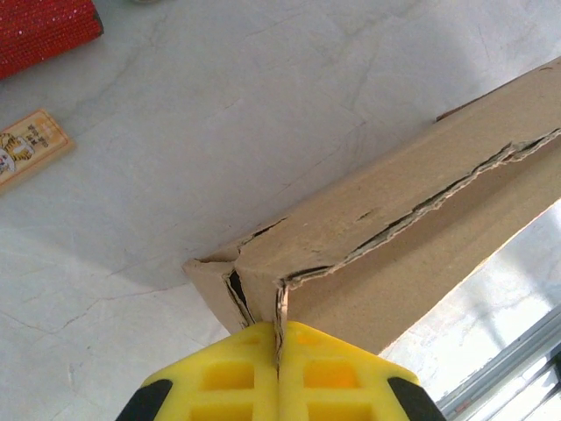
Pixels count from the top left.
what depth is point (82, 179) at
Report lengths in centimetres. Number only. 23.8
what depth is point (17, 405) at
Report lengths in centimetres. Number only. 22.1
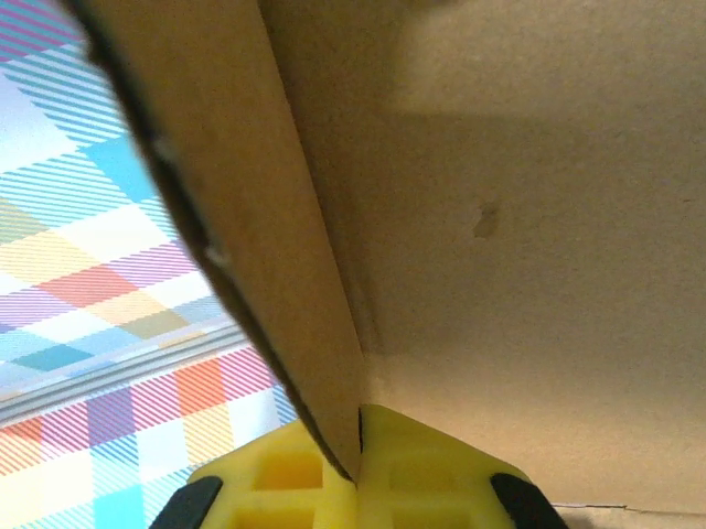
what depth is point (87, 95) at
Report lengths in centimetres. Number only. 32.7
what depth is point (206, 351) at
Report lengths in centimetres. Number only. 82.3
